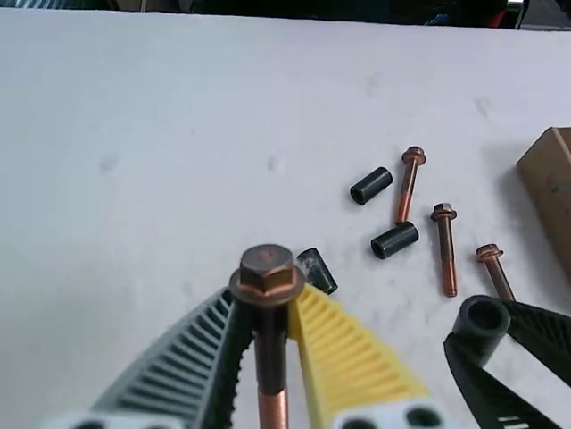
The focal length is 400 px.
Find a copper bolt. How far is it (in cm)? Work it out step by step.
Location: (442, 214)
Endpoints: (443, 203), (444, 293)
Size in pixels = √((444 − 443)² + (293 − 203)²) = 90 px
Physical size ≈ 7.2 cm
Distance = focal length × physical size / size in pixels = 400 × 7.2 / 90 = 32.0 cm
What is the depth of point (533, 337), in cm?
16.1
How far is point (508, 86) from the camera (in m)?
0.422
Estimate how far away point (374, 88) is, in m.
0.411
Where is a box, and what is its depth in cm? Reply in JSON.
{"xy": [544, 167], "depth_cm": 33.5}
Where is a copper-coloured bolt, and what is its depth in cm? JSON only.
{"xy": [488, 254], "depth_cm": 30.7}
